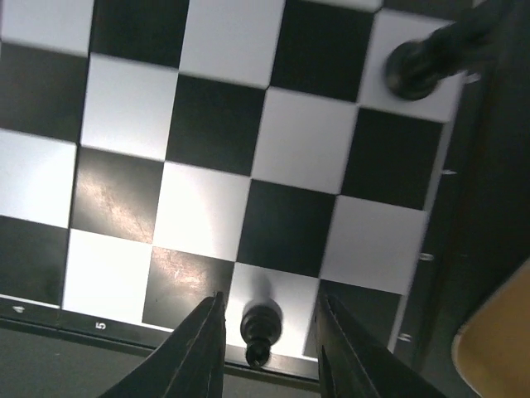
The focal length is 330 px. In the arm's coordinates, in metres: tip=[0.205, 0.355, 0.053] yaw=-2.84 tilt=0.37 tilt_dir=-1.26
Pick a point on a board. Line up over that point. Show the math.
Board: at (302, 137)
Going straight down, the gripper lands at: (271, 284)
Error right in the image ≈ 0.011 m
Error up in the image ≈ 0.053 m
Image right, in the arm's axes = (cos(yaw), sin(yaw)) = (cos(-2.84), sin(-2.84)) = (-0.955, -0.297)
Image up, in the arm's axes = (-sin(yaw), cos(yaw)) = (0.297, -0.955)
Move = error right × image right + error up × image up = 0.011 × (-0.955, -0.297) + 0.053 × (0.297, -0.955) = (0.005, -0.054) m
New position = tip + move = (0.205, 0.355) + (0.005, -0.054) = (0.210, 0.301) m
Distance to move = √(0.005² + (-0.054)²) = 0.054 m
Lined up before the move (within 0.02 m)? 0.054 ≥ 0.02, so no
